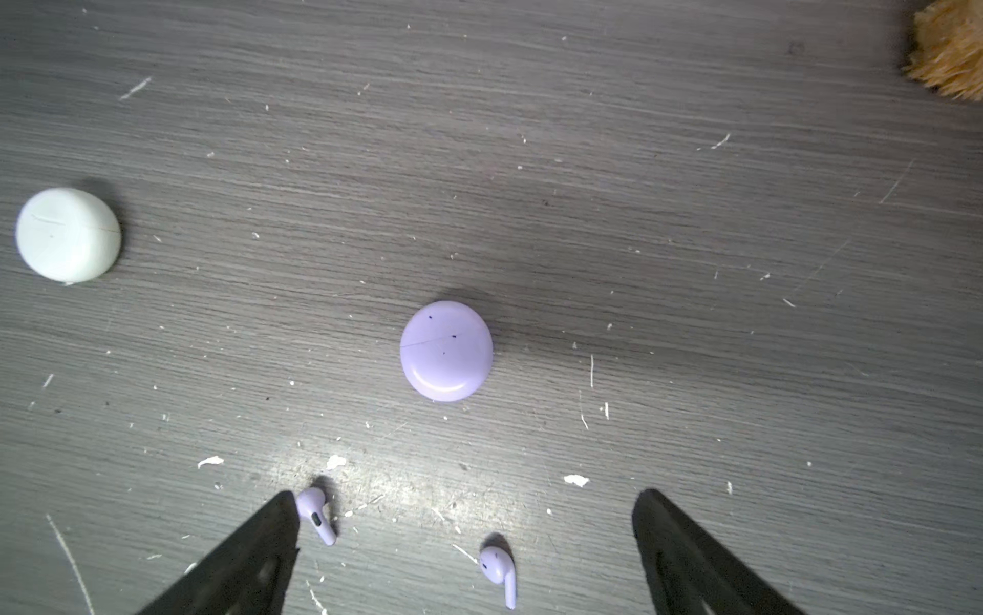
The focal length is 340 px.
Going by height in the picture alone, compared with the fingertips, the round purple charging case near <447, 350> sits higher.
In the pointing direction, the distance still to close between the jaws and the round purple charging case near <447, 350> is 0.085 metres.
